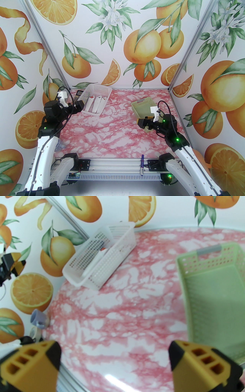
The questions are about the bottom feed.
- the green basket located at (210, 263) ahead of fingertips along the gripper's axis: 21.3 cm
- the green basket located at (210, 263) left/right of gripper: right
